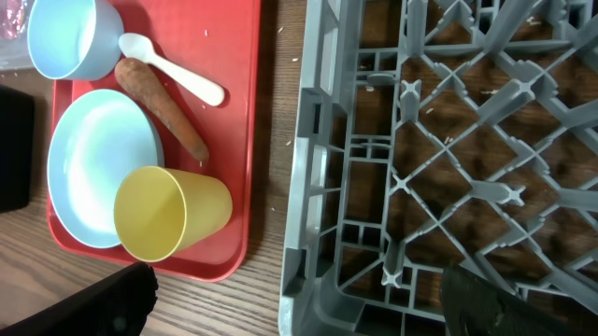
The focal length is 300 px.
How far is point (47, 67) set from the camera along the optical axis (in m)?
0.36

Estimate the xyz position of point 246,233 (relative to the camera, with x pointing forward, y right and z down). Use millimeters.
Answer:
(284, -47, 62)

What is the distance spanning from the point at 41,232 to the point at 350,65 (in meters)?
0.47

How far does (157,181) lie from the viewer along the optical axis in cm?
26.6

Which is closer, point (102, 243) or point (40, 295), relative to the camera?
point (102, 243)

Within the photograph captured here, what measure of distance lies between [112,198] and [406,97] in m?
0.35

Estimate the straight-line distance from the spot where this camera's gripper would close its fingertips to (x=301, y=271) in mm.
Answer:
111

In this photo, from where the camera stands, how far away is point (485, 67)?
23.0cm

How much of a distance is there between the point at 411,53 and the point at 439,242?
149 mm

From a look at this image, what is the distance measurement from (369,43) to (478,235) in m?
0.18

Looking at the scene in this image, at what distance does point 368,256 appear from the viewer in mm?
251

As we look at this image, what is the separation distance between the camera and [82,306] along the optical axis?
0.212ft

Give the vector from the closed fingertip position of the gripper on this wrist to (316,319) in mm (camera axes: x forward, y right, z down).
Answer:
(112, 14, 70)

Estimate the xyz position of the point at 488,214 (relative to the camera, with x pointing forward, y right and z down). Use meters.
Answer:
(0.227, 0.145, 0.035)

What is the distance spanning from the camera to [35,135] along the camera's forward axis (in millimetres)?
429

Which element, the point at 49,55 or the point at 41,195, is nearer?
the point at 49,55

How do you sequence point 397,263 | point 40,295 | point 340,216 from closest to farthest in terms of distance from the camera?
1. point 397,263
2. point 340,216
3. point 40,295

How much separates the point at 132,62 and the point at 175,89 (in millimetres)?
49

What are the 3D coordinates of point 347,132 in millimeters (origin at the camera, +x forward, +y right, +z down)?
(250, 42, -29)

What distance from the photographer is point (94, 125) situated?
0.37 meters

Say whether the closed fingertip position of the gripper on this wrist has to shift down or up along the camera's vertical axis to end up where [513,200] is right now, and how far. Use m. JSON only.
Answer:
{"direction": "up", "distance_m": 0.019}

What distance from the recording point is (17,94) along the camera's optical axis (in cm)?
40.7

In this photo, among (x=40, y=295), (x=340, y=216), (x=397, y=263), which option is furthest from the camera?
(x=40, y=295)

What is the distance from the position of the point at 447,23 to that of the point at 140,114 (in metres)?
0.30

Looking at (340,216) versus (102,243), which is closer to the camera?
(340,216)

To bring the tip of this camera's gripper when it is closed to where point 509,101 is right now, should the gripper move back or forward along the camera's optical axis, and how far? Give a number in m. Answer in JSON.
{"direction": "forward", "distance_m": 0.059}

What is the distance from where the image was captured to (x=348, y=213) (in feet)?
0.85
